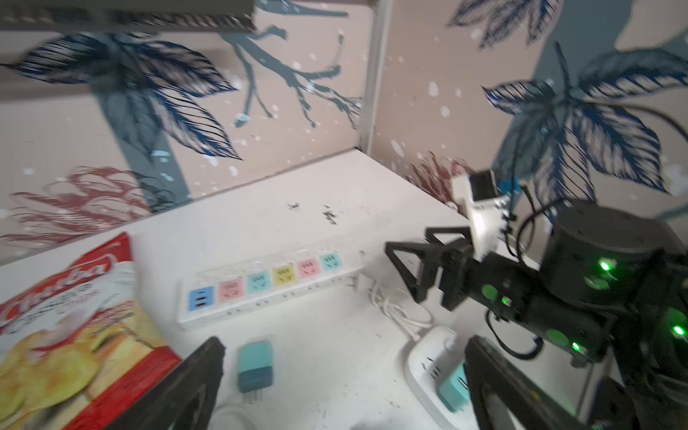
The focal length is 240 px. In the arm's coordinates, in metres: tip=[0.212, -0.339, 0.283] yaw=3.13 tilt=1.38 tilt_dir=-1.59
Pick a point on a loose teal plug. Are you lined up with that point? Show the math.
Loose teal plug: pixel (254, 366)
Spot straight below the gripper: below the image
Error right in the image ~ -0.088 m
Error up in the image ~ 0.088 m
Image right, in the arm's axes = (cos(yaw), sin(yaw)) = (cos(3.13), sin(3.13)) = (-1.000, 0.012)
Image up, in the arm's axes = (-sin(yaw), cos(yaw)) = (-0.012, -1.000)
Move = error right * image right + error up * image up = -0.088 * (-1.000, 0.012) + 0.088 * (-0.012, -1.000) = (0.087, -0.089) m
Target = tip + move = (0.212, -0.339) + (0.087, -0.089) = (0.299, -0.428) m
Distance to move = sqrt(0.087**2 + (-0.089)**2) = 0.124 m
Lined up (within 0.02 m)? 0.124 >= 0.02, so no
